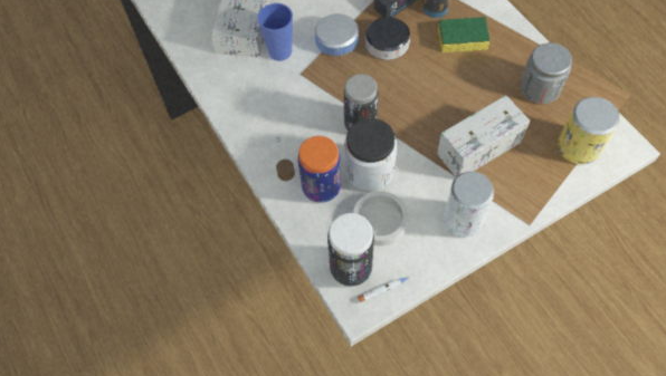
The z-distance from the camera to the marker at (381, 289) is 1.2 meters.
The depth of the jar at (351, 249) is 1.1 meters.
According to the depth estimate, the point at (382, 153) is 1.2 meters from the camera.
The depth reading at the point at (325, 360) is 1.8 meters.
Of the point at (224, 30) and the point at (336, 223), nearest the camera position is the point at (336, 223).
